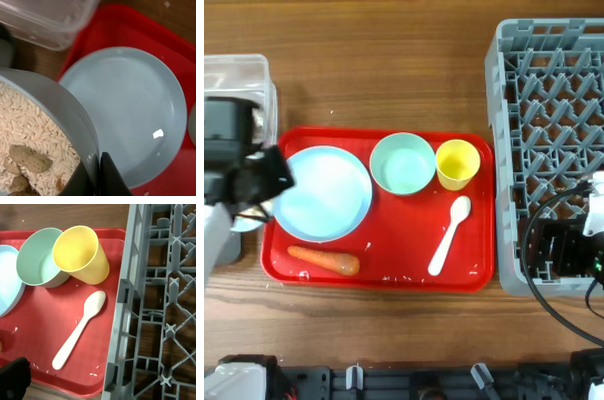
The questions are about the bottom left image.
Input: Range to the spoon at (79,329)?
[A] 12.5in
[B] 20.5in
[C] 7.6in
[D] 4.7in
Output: A
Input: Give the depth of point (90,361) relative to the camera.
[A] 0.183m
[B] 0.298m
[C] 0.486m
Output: B
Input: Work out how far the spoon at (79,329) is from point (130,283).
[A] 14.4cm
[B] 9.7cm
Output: A
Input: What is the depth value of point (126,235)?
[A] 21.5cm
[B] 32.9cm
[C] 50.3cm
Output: A
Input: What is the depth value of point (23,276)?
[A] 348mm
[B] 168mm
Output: A
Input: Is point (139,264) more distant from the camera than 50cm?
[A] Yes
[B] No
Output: B
